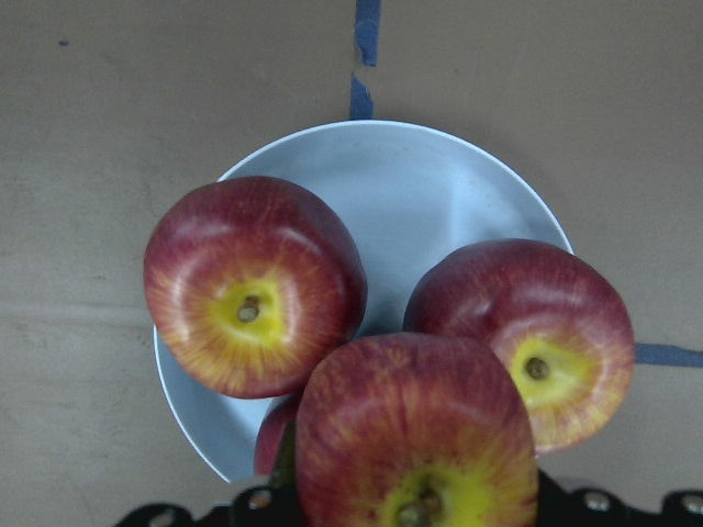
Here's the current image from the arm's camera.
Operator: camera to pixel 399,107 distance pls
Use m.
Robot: 0.216 m or so.
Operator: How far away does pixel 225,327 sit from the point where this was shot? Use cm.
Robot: That's 16.2 cm.
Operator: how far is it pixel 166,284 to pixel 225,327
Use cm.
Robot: Straight line: 2.3 cm.
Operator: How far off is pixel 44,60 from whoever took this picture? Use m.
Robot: It's about 0.215 m away.
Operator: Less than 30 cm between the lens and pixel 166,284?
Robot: Yes
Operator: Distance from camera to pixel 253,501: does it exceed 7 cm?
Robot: Yes
